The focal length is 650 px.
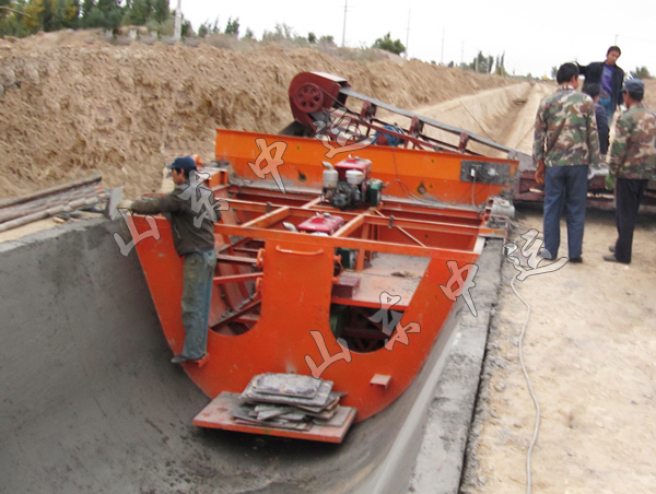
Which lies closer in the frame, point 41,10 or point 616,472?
point 616,472

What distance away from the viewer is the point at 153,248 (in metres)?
5.80

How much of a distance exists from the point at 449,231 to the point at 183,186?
2818 millimetres

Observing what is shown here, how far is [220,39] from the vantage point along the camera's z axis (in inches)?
781

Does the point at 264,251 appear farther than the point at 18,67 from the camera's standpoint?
No

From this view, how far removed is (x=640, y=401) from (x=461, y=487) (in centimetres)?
146

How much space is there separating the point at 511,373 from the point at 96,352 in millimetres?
3460

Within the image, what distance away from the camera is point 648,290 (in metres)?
5.61

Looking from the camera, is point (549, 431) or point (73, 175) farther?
point (73, 175)

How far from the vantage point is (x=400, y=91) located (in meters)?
24.4

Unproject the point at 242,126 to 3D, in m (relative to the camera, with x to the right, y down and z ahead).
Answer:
(-1.93, -2.72, 14.57)

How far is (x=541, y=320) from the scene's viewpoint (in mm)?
4699

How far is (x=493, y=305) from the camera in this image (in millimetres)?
4777

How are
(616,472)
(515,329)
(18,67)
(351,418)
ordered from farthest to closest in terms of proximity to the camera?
(18,67), (351,418), (515,329), (616,472)

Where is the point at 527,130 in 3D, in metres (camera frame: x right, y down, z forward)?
(7.64, -4.46, 24.75)

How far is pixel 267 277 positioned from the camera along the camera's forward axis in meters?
5.55

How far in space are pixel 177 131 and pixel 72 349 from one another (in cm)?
869

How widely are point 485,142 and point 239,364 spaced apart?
15.2 ft

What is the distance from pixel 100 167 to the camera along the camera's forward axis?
11398 millimetres

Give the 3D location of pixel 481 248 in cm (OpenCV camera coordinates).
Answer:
(133, 1, 560)

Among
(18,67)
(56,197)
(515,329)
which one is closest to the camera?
(515,329)

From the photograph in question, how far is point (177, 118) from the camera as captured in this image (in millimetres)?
13391

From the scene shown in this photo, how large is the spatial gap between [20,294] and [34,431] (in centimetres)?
101
